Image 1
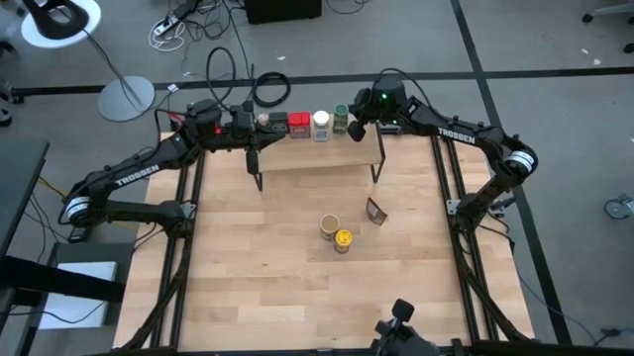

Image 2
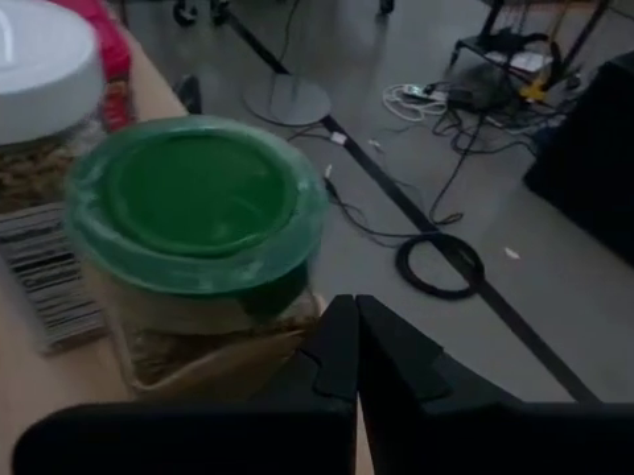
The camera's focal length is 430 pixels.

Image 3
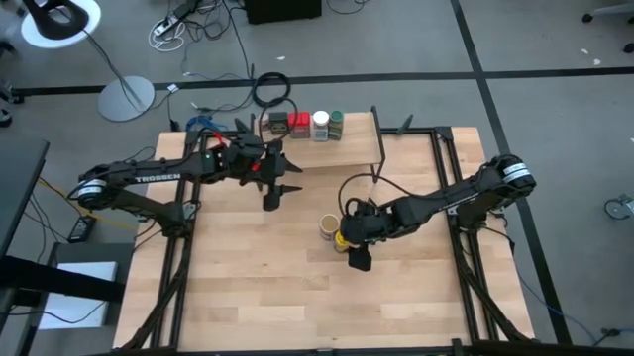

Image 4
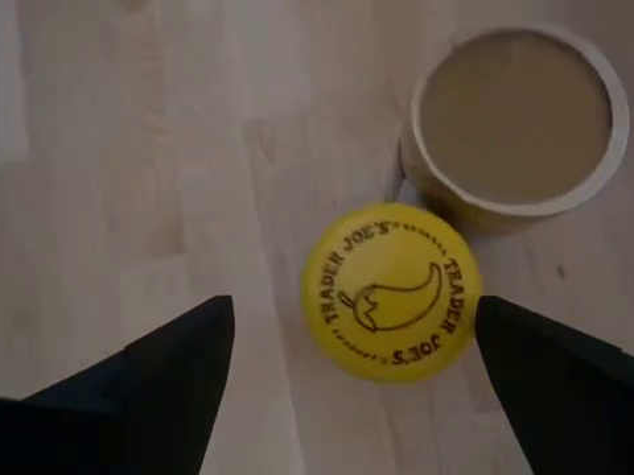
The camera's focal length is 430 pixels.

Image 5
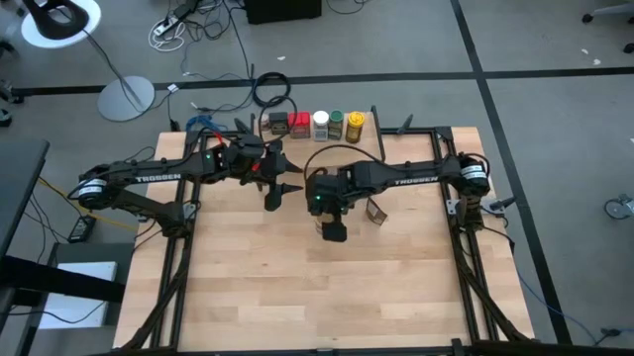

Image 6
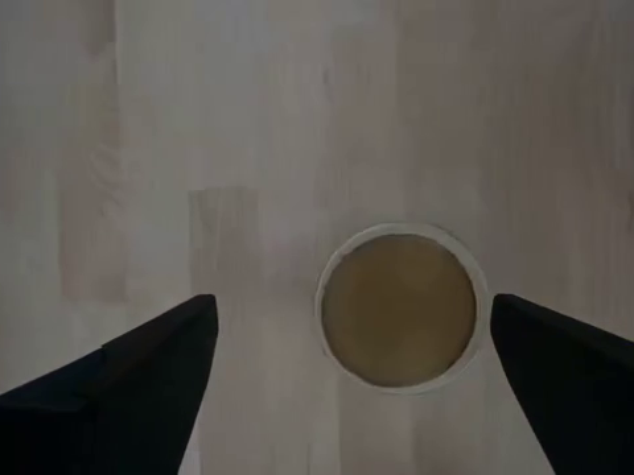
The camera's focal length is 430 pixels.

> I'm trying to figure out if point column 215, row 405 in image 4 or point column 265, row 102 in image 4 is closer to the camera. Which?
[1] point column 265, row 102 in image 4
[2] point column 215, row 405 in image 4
2
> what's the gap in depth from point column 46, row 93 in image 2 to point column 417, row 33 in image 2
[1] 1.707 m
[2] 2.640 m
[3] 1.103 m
2
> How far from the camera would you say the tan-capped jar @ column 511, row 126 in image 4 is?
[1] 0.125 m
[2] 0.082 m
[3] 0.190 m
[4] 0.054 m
1
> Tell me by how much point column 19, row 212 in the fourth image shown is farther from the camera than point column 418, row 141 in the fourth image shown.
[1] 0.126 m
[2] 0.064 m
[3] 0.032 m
1
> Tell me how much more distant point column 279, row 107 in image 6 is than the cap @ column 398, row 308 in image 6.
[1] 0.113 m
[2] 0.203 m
1
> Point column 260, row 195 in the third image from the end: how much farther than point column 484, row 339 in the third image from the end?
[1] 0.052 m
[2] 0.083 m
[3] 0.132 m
3
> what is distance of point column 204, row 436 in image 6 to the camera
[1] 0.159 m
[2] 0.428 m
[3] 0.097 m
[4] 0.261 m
4
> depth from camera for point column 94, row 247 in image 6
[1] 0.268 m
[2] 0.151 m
1
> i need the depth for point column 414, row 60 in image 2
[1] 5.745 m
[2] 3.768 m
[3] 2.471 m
3
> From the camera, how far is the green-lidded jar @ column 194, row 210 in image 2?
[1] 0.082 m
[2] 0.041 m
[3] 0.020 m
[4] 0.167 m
1
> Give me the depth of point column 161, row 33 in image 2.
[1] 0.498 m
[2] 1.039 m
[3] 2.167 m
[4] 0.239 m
3
